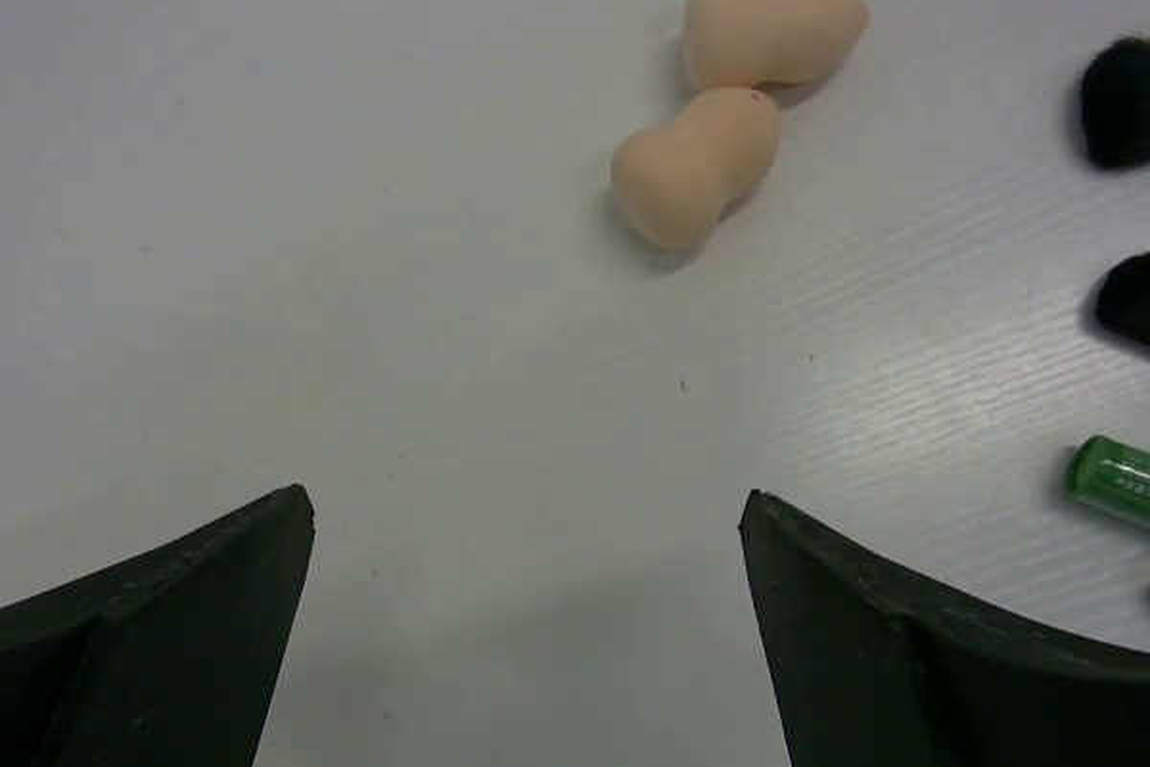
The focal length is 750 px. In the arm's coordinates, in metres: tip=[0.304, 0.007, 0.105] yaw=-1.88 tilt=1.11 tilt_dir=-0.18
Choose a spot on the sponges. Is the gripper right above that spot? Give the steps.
Sponges: pixel (700, 165)
Spot straight below the gripper: (617, 533)
Gap right in the picture ≈ 0.035 m
Gap up in the picture ≈ 0.105 m
Picture right, in the arm's axes = (cos(yaw), sin(yaw)) = (cos(-1.88), sin(-1.88)) = (-0.304, -0.953)
Picture up, in the arm's axes = (-sin(yaw), cos(yaw)) = (0.953, -0.304)
Move = gap right × picture right + gap up × picture up = 0.035 × (-0.304, -0.953) + 0.105 × (0.953, -0.304) = (0.089, -0.065) m
Goal = tip + move = (0.304, 0.007) + (0.089, -0.065) = (0.393, -0.058) m
Length of the move = √(0.089² + (-0.065)²) = 0.110 m
Lined up (within 0.02 m)? 0.110 ≥ 0.02, so no
